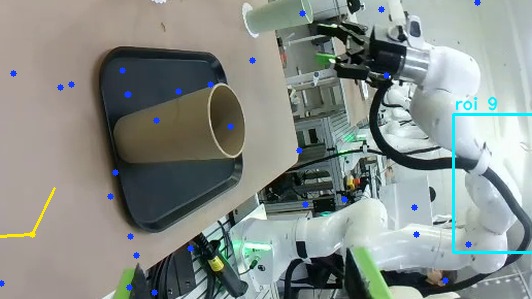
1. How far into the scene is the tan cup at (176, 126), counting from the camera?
Seen from the camera, the tan cup at (176, 126) lies at a depth of 41.3 cm.
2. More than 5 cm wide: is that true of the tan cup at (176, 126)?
yes
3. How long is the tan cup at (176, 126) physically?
Measured end to end, the tan cup at (176, 126) is approximately 16.8 cm.
